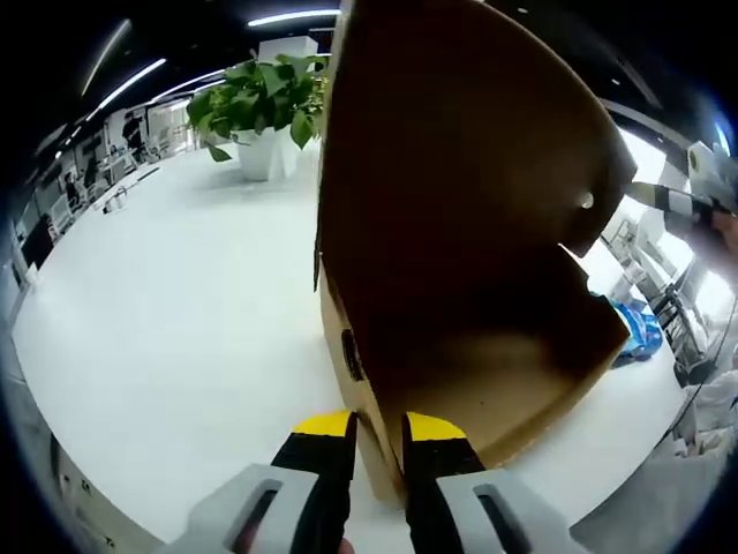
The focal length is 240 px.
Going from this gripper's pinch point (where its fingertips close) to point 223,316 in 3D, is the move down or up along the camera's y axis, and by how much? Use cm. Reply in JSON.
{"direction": "up", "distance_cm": 3.4}

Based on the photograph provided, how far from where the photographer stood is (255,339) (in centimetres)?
20.4

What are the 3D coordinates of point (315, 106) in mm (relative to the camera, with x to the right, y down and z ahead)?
(-135, -401, 370)

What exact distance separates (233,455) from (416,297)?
0.677 ft

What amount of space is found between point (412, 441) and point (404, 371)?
0.112m

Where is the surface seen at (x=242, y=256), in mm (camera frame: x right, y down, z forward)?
(-179, -57, 277)

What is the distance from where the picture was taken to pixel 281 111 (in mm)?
314

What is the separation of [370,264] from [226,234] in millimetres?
271

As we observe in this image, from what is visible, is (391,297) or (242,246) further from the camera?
(242,246)

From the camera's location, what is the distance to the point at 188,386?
0.515 ft

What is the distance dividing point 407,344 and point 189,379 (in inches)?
8.06

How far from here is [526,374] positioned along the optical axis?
202 mm

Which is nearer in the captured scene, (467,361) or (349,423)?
(349,423)

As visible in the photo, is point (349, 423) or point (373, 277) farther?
point (373, 277)

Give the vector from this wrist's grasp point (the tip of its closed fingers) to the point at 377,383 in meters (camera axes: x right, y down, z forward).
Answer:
(0.000, 0.014, 0.059)

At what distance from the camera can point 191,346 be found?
18.3 cm

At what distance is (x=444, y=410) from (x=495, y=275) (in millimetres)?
145

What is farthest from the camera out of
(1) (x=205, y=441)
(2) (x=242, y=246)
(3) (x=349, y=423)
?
(2) (x=242, y=246)

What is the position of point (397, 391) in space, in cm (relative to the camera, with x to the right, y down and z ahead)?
(1.3, 7.1, 18.0)

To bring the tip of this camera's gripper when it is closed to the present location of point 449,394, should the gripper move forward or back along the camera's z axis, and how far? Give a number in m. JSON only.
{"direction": "forward", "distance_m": 0.058}

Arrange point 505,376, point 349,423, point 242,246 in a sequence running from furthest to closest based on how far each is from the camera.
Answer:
point 242,246 → point 505,376 → point 349,423

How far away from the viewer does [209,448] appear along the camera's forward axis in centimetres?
12.9

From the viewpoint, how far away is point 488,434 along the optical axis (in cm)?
16.0

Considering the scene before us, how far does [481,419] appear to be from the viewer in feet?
0.555

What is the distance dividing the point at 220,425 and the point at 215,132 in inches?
20.86

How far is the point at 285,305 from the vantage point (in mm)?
236

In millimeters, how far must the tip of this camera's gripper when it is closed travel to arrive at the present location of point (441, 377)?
87
